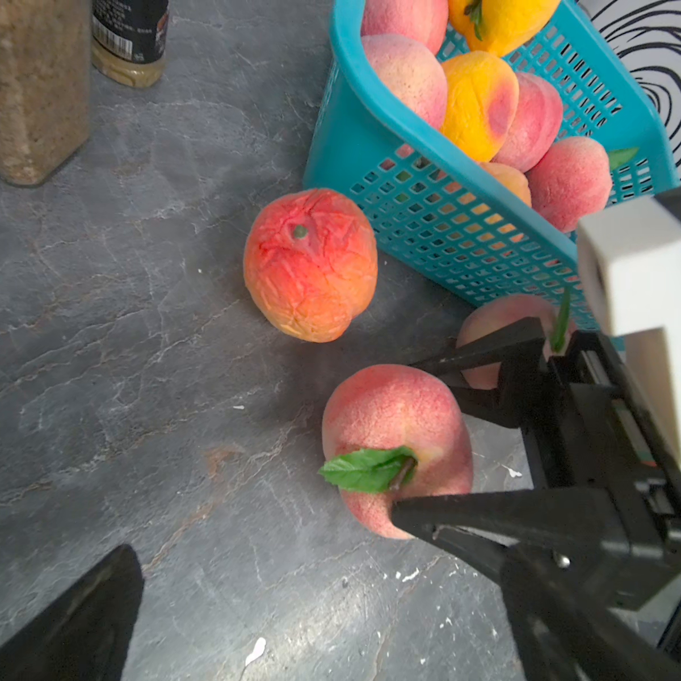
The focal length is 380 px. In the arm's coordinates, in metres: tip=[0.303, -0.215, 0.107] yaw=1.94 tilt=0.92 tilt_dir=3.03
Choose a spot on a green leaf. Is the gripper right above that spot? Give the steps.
Green leaf: at (366, 469)
Spot straight below the gripper: (207, 522)
Offset right in the picture ~ 0.053 m
Offset up in the picture ~ 0.021 m
Picture right, in the arm's axes = (cos(yaw), sin(yaw)) = (cos(1.94), sin(1.94)) = (-0.361, 0.933)
Picture up, in the arm's axes = (-sin(yaw), cos(yaw)) = (-0.933, -0.361)
Move = offset right * picture right + offset up * picture up = 0.053 * (-0.361, 0.933) + 0.021 * (-0.933, -0.361) = (-0.039, 0.042) m
Goal = tip + move = (0.303, -0.215) + (-0.039, 0.042) = (0.264, -0.173) m
Distance to move = sqrt((-0.039)**2 + 0.042**2) = 0.057 m
Lined up (within 0.02 m)? 0.057 >= 0.02, so no
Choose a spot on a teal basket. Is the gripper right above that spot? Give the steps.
Teal basket: at (450, 221)
Spot straight below the gripper: (207, 522)
Offset right in the picture ~ 0.104 m
Offset up in the picture ~ 0.147 m
Picture right, in the arm's axes = (cos(yaw), sin(yaw)) = (cos(1.94), sin(1.94)) = (-0.361, 0.933)
Picture up, in the arm's axes = (-sin(yaw), cos(yaw)) = (-0.933, -0.361)
Move = offset right * picture right + offset up * picture up = 0.104 * (-0.361, 0.933) + 0.147 * (-0.933, -0.361) = (-0.175, 0.044) m
Goal = tip + move = (0.303, -0.215) + (-0.175, 0.044) = (0.128, -0.171) m
Distance to move = sqrt((-0.175)**2 + 0.044**2) = 0.180 m
Lined up (within 0.02 m)? 0.180 >= 0.02, so no
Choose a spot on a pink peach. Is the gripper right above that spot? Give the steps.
Pink peach: at (408, 69)
Spot straight below the gripper: (207, 522)
Offset right in the picture ~ 0.076 m
Offset up in the picture ~ 0.231 m
Picture right, in the arm's axes = (cos(yaw), sin(yaw)) = (cos(1.94), sin(1.94)) = (-0.361, 0.933)
Picture up, in the arm's axes = (-sin(yaw), cos(yaw)) = (-0.933, -0.361)
Move = offset right * picture right + offset up * picture up = 0.076 * (-0.361, 0.933) + 0.231 * (-0.933, -0.361) = (-0.243, -0.012) m
Goal = tip + move = (0.303, -0.215) + (-0.243, -0.012) = (0.060, -0.227) m
Distance to move = sqrt((-0.243)**2 + (-0.012)**2) = 0.243 m
Lined up (within 0.02 m)? 0.243 >= 0.02, so no
